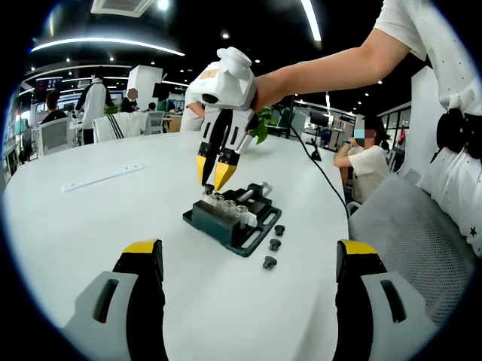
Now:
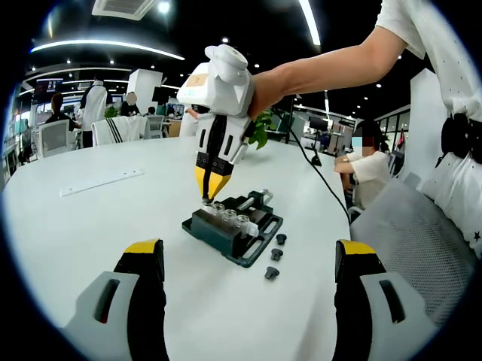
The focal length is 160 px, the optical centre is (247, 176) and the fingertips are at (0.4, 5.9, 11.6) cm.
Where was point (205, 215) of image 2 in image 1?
[205, 206]
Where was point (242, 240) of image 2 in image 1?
[241, 230]
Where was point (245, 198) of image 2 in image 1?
[244, 191]
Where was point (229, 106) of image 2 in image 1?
[234, 97]
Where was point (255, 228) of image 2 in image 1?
[254, 218]
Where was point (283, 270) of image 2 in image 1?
[281, 260]
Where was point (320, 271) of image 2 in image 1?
[319, 263]
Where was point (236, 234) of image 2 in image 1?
[235, 223]
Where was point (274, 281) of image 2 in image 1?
[272, 270]
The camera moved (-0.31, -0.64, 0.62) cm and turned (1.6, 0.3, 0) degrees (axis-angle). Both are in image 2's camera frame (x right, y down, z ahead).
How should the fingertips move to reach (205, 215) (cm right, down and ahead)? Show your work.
Same point in image 1: (205, 206)
Lens distortion: small
Without the rotation = (205, 206) rotated by (-1.6, -0.3, 0) degrees = (204, 211)
Shift in y = 211 - 215 = -4 px, too small to triangulate
Depth by eye ~ 23.3 cm
Right of the camera ~ -6.5 cm
Down from the camera ~ 6.0 cm
From the fingertips = (right, down, depth) - fingertips = (-6.5, 6.0, 23.3) - (0.4, 5.9, 11.6) = (-6.9, 0.1, 11.7) cm
Would closing now pinch that exact spot? no
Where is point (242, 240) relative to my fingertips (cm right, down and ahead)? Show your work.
Same point in image 1: (241, 230)
Lens distortion: small
Without the rotation = (241, 230) rotated by (-1.6, -0.3, 0) degrees = (240, 235)
Shift in y = 235 - 240 = -5 px, too small to triangulate
Depth by eye ~ 22.3 cm
Right of the camera ~ -0.9 cm
Down from the camera ~ 9.5 cm
From the fingertips = (right, down, depth) - fingertips = (-0.9, 9.5, 22.3) - (0.4, 5.9, 11.6) = (-1.3, 3.6, 10.7) cm
Would closing now pinch that exact spot? no
